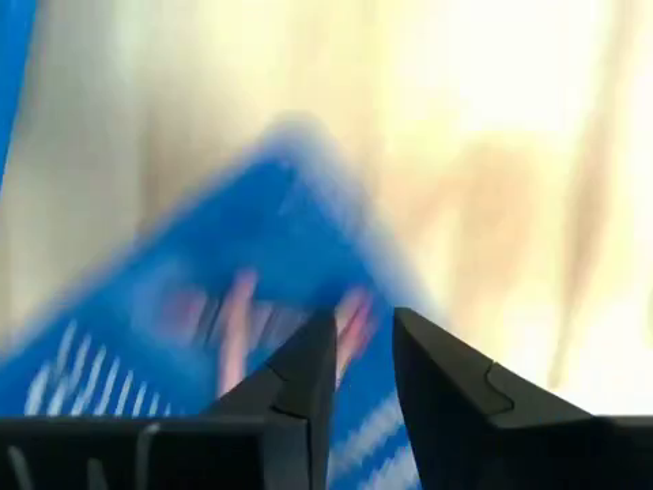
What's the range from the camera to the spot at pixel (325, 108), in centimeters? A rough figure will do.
Looks like 17 cm.
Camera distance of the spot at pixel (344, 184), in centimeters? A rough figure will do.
About 18 cm from the camera.
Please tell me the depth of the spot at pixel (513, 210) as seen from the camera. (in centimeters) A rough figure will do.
I'd say 21 cm.
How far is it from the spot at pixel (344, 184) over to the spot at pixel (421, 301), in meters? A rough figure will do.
Straight line: 0.07 m.
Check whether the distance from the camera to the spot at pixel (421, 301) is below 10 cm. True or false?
False.
